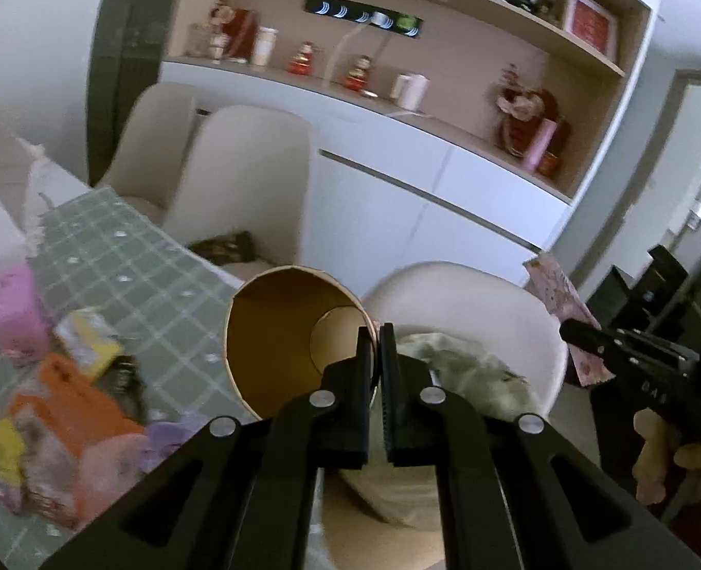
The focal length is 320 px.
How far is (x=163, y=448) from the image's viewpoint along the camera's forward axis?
0.690 ft

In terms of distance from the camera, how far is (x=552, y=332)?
41.8 centimetres

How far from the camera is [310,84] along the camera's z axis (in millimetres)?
898

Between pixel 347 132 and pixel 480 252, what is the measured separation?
1.874 ft

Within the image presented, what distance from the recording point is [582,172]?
71.9cm

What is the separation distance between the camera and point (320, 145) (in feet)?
3.094

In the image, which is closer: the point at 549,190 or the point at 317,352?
the point at 317,352

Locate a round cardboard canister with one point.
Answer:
(282,334)

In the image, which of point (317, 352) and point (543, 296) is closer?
point (317, 352)

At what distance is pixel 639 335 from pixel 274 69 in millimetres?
1350

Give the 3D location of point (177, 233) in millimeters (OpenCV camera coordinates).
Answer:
(-539, -149, 868)

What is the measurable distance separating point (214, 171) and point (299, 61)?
591mm

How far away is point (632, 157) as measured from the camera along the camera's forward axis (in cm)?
156.3

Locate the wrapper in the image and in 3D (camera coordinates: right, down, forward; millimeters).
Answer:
(560, 292), at (151, 9, 194)

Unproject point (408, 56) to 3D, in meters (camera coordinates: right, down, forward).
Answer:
(0.200, -0.831, 0.927)

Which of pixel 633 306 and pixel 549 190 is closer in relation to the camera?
pixel 549 190

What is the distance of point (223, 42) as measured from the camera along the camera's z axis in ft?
3.134

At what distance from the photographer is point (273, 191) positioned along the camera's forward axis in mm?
879

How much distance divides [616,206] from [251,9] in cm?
278.0
